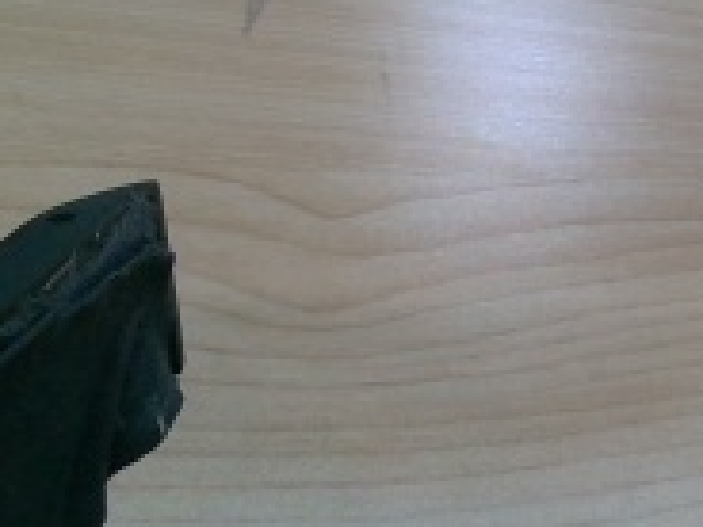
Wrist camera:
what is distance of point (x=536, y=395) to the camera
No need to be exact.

Approximately 15 centimetres.

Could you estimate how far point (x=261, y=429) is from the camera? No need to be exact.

Approximately 14 centimetres.

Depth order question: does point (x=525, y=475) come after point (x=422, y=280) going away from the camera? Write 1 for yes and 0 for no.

0

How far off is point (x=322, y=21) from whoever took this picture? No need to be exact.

Approximately 23 centimetres.

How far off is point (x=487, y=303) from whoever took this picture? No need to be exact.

Approximately 17 centimetres.

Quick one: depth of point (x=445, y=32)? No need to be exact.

Approximately 23 centimetres.

